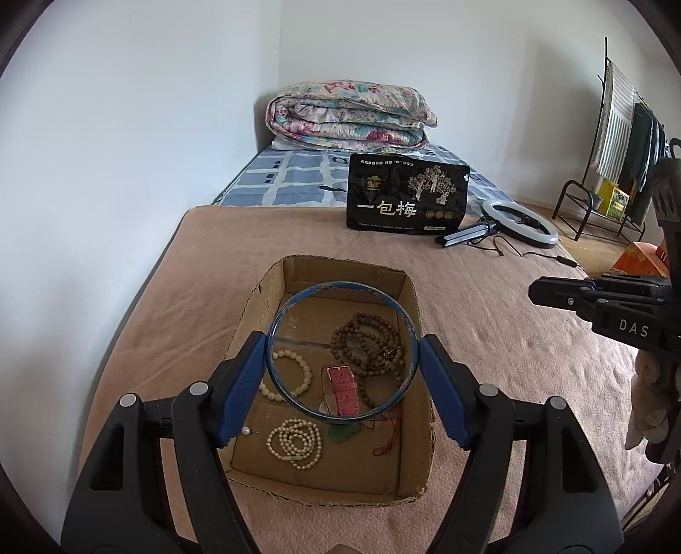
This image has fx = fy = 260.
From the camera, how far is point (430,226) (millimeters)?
~501 millimeters

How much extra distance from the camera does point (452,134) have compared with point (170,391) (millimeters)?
~1233 millimeters

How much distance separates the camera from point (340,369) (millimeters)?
~215 millimeters

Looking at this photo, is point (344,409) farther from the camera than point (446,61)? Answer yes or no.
no

